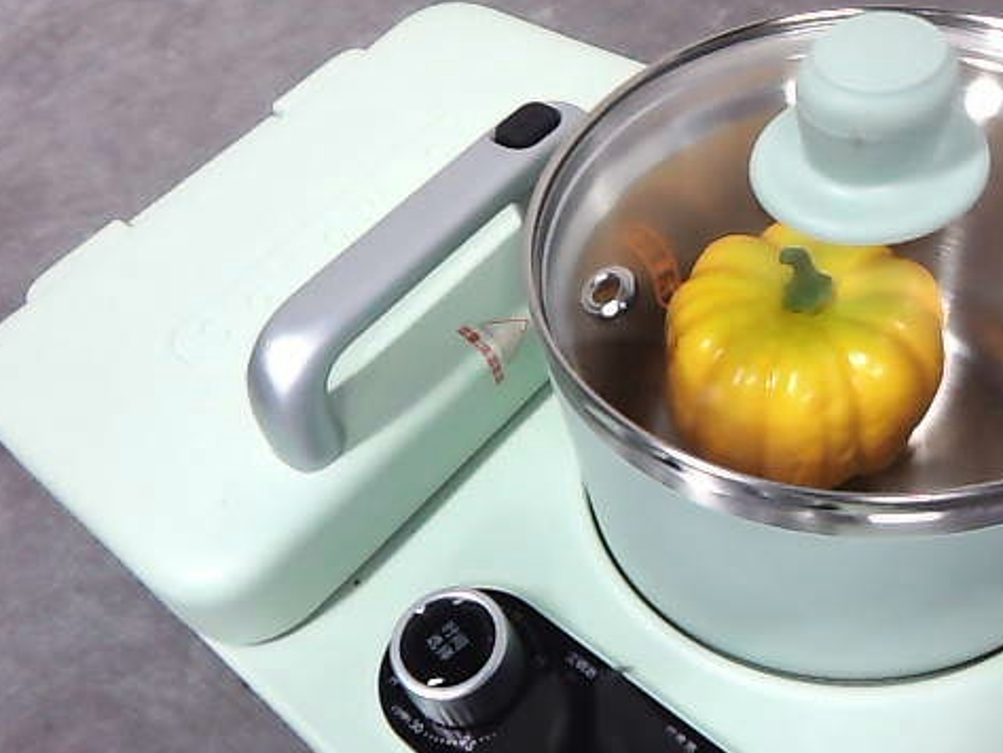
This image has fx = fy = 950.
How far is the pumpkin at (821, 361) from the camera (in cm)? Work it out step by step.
Real size ≈ 7.5 cm
Edges: (667, 328), (936, 387)
Apparent size = √((936 − 667)² + (387 − 328)²) = 275 px
Depth = focal length × real size / apparent size = 950 × 7.5 / 275 = 25.9 cm
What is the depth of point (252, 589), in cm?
27.0
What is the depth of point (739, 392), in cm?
25.8
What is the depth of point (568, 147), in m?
0.24
